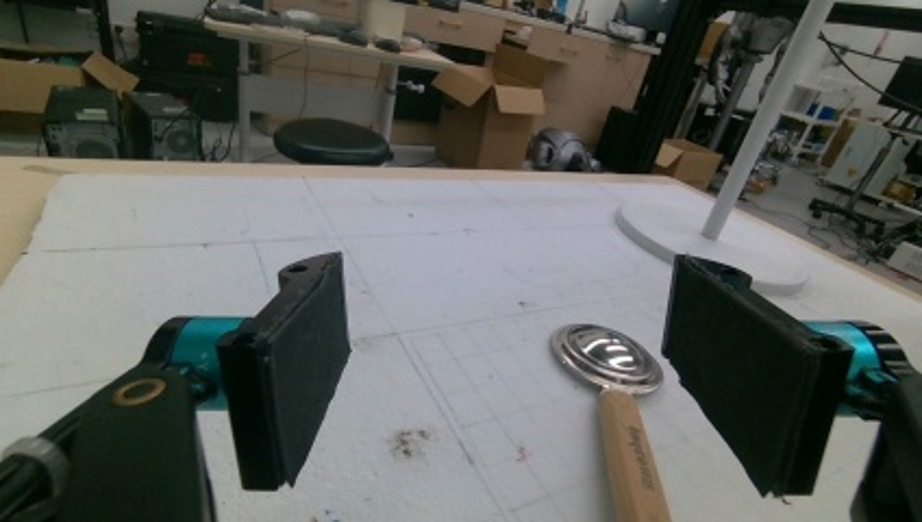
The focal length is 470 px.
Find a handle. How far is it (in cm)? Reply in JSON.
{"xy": [638, 496], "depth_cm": 20.2}
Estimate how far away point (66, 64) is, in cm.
204.5
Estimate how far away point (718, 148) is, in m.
3.47
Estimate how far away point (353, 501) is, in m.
0.19
